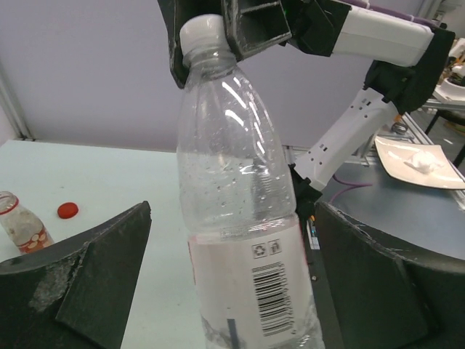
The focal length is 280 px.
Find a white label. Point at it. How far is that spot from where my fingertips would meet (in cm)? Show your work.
Where the fingertips would meet: pixel (231, 210), depth ≈ 14.9 cm
White label: pixel (254, 286), depth ≈ 13.3 cm
Ahead = object depth − fingertip depth = 13.3 − 14.9 = -1.6 cm
Right of the fingertips ≈ 1.1 cm
Down from the fingertips ≈ 3.4 cm
Total distance = √(ahead² + right² + down²) = √((-1.6)² + 1.1² + 3.4²) = 3.9 cm
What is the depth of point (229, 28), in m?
0.156
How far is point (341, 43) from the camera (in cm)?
35.2
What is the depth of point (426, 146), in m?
0.913
